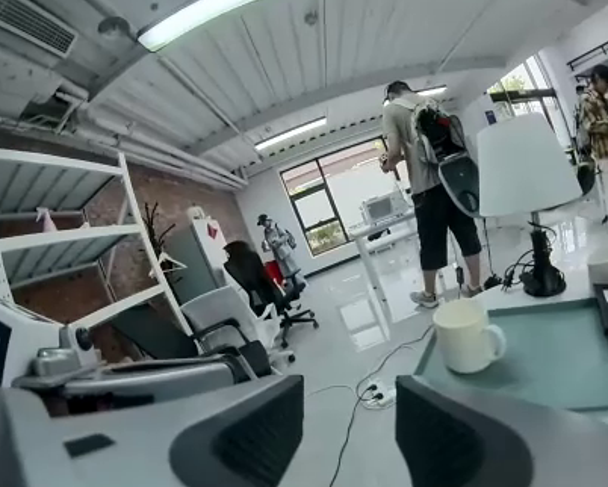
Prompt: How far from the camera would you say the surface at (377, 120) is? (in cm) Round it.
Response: 466 cm

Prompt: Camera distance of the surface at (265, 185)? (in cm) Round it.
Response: 507 cm

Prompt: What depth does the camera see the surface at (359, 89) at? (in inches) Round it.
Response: 118 in

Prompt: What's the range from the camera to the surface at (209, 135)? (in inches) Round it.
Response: 131 in

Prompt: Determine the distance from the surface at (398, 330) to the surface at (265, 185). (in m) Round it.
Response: 4.30 m

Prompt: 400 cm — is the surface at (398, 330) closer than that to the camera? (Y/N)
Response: Y

